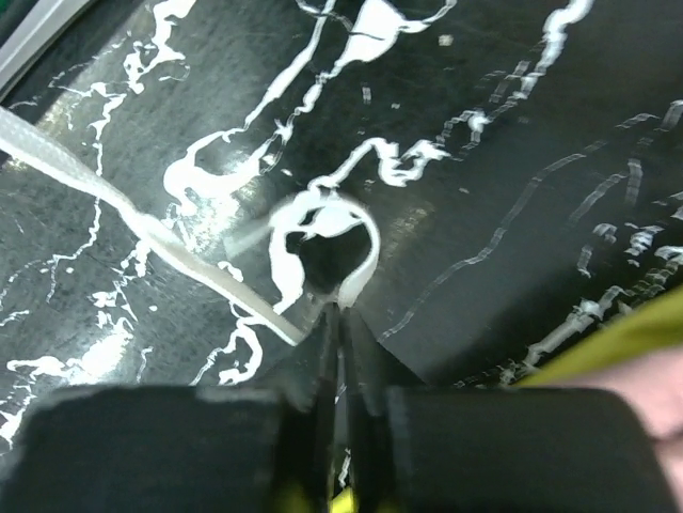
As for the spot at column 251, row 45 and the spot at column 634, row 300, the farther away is the spot at column 634, row 300.
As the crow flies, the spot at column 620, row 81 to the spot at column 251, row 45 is 123 millimeters.
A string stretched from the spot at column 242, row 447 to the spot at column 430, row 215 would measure 133 millimeters.
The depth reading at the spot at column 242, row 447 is 32 millimeters.
